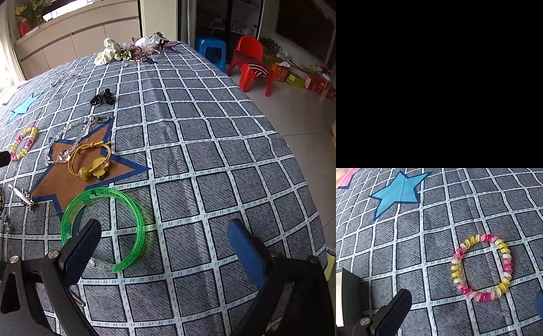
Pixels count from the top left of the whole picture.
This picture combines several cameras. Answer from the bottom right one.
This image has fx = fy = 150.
3D distance between the checked cloth at pixel [494, 199] and the point at [410, 274] = 0.148 m
farther from lens, the point at [383, 181] or the point at [521, 169] = The point at [383, 181]
the checked cloth at pixel [494, 199] camera range = 0.184 m
the point at [355, 286] to the point at [531, 197] straight line = 0.270 m
camera-to-point at [355, 286] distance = 0.164 m
the point at [531, 197] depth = 0.172 m
